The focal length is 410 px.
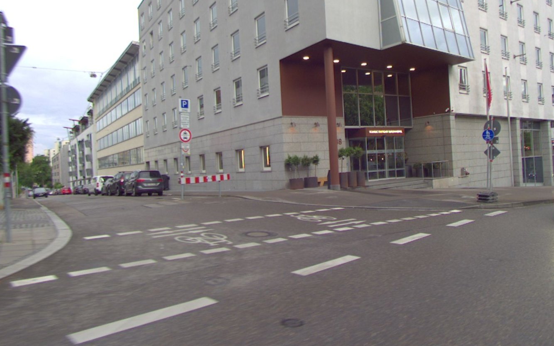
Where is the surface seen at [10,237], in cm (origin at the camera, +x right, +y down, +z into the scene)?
(-525, 123, 803)

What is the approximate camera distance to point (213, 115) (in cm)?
2855

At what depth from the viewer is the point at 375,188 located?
1957 centimetres

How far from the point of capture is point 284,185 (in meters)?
21.2

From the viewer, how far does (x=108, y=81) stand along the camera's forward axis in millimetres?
61212

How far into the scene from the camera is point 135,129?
48.4 m

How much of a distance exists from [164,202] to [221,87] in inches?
498

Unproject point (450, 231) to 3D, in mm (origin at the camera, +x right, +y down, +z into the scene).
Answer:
(3759, 1218, 9071)

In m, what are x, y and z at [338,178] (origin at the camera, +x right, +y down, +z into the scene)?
(2.77, 0.22, 18.67)

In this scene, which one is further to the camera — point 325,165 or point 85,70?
point 85,70

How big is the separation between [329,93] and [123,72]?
4159 centimetres

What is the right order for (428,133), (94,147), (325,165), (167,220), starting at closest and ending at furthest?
(167,220), (325,165), (428,133), (94,147)

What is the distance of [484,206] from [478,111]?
14561 mm

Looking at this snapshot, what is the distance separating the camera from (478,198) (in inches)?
609

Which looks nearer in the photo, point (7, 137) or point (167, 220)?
point (167, 220)

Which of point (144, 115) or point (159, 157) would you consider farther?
point (144, 115)

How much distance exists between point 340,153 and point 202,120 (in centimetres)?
1425

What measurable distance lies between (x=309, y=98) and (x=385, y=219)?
12.3 m

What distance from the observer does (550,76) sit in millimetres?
34479

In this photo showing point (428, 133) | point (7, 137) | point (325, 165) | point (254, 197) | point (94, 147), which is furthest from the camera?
point (94, 147)

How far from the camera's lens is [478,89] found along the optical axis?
26.4m

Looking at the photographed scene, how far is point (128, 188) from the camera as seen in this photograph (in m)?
26.5

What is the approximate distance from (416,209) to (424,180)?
35.2 ft
